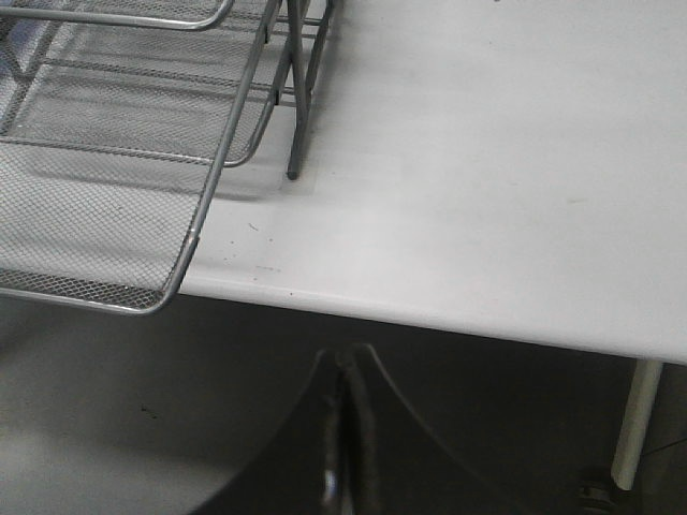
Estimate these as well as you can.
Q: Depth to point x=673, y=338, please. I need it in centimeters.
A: Around 39.0 centimeters.
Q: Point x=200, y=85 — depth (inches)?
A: Roughly 20.6 inches from the viewpoint.
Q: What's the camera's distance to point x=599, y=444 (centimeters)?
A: 98.3 centimeters or so.
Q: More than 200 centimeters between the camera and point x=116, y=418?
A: Nope
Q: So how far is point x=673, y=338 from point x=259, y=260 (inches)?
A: Approximately 12.5 inches.
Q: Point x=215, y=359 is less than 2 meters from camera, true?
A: Yep
